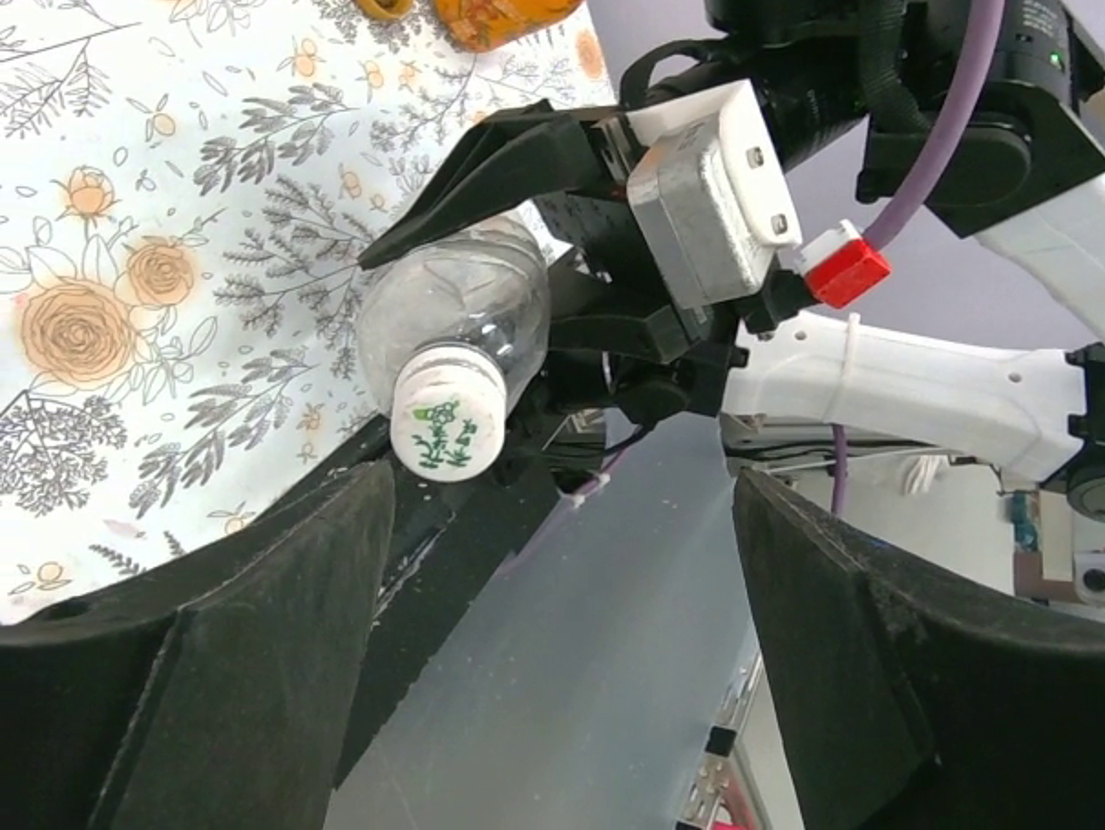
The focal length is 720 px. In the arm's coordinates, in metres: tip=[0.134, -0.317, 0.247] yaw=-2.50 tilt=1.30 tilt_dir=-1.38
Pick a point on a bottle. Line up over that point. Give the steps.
Bottle: pixel (452, 326)
Going straight down, the gripper lands at: (64, 498)
Gap right in the picture ≈ 0.028 m
Gap up in the picture ≈ 0.049 m
Picture right, in the arm's axes = (cos(yaw), sin(yaw)) = (cos(-2.50), sin(-2.50)) = (-0.801, -0.598)
Picture up, in the arm's axes = (-sin(yaw), cos(yaw)) = (0.598, -0.801)
Move = gap right * picture right + gap up * picture up = 0.028 * (-0.801, -0.598) + 0.049 * (0.598, -0.801) = (0.007, -0.056) m
New position = tip + move = (0.134, -0.317) + (0.007, -0.056) = (0.141, -0.373) m
Length of the move = sqrt(0.007^2 + (-0.056)^2) = 0.056 m
Already lined up (within 0.02 m)? 0.056 >= 0.02, so no
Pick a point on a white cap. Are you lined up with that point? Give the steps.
White cap: pixel (448, 419)
Going straight down, the gripper lands at: (64, 498)
Gap right in the picture ≈ 0.011 m
Gap up in the picture ≈ 0.018 m
Picture right, in the arm's axes = (cos(yaw), sin(yaw)) = (cos(-2.50), sin(-2.50)) = (-0.801, -0.598)
Picture up, in the arm's axes = (-sin(yaw), cos(yaw)) = (0.598, -0.801)
Move = gap right * picture right + gap up * picture up = 0.011 * (-0.801, -0.598) + 0.018 * (0.598, -0.801) = (0.002, -0.021) m
New position = tip + move = (0.134, -0.317) + (0.002, -0.021) = (0.136, -0.338) m
Length of the move = sqrt(0.002^2 + (-0.021)^2) = 0.021 m
Lined up (within 0.02 m)? 0.021 >= 0.02, so no
